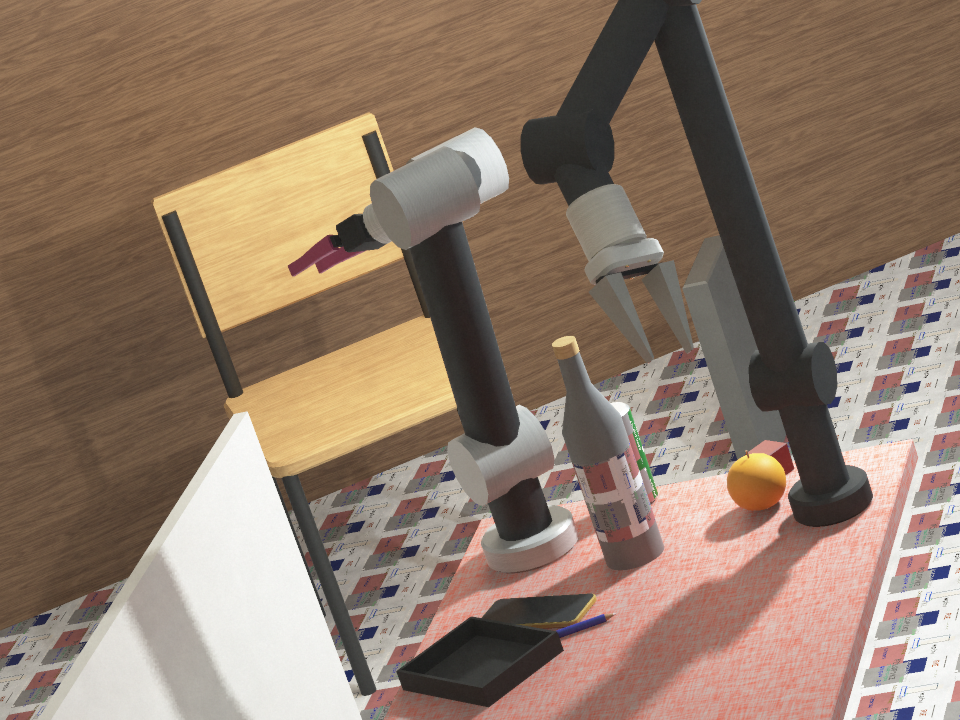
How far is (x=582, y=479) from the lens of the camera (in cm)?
476.0

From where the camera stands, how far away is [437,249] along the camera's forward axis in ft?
15.45

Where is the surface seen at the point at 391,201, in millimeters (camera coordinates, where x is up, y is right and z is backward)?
(192, -107, -4675)

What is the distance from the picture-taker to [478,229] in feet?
24.53

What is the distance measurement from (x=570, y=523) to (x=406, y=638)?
197.0 cm

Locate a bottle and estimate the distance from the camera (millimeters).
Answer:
(606, 467), 4739 millimeters

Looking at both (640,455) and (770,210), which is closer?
(640,455)

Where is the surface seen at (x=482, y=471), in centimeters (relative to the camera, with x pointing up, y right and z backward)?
(-13.9, 0.3, -482.3)

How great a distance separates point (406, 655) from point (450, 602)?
1.91 metres

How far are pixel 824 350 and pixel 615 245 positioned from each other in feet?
1.31

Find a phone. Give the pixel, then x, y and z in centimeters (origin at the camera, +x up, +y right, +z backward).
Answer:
(542, 610), at (-30.7, 7.7, -474.2)

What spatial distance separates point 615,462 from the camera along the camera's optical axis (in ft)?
15.55

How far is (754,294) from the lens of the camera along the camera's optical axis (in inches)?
182.20

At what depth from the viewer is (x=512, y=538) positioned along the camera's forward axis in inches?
192.57

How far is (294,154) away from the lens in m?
6.77

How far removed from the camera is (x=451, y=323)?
4.76 metres

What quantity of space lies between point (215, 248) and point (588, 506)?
6.961ft

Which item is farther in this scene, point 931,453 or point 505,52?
point 505,52

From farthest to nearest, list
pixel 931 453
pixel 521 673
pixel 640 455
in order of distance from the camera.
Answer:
1. pixel 931 453
2. pixel 640 455
3. pixel 521 673
